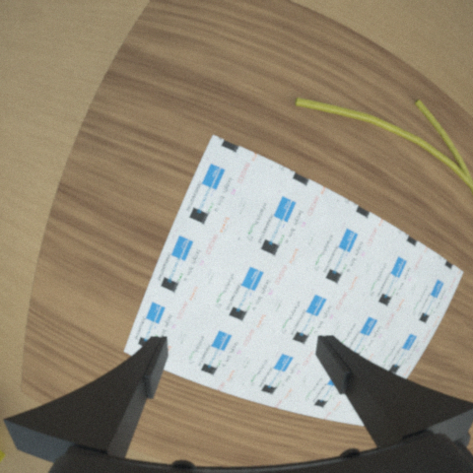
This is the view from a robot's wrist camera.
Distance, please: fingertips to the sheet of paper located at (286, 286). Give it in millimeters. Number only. 125
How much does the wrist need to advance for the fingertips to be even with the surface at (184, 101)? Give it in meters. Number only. 0.113
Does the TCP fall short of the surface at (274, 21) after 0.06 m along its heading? yes
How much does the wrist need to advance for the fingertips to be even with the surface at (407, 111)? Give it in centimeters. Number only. 11.1
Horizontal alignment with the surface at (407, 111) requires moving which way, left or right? right
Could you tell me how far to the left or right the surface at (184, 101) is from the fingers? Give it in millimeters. left: 40
